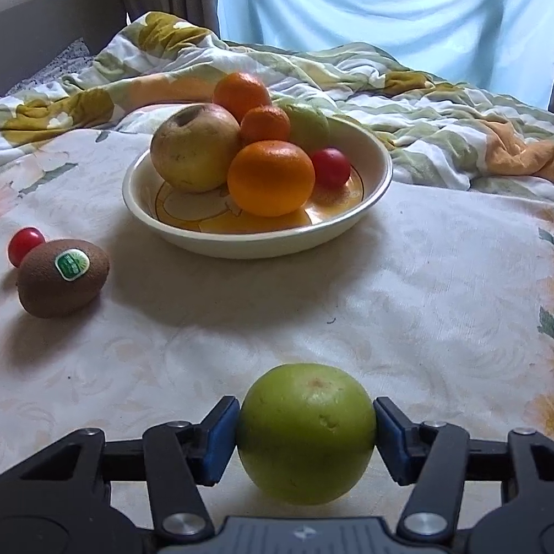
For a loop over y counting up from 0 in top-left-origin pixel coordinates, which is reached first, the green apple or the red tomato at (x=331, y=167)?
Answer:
the red tomato
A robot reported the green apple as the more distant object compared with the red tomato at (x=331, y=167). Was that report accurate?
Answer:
no
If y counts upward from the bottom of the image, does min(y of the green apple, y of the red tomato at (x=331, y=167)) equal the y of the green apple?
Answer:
yes
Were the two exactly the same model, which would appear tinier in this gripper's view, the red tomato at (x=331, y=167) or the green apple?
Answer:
the red tomato
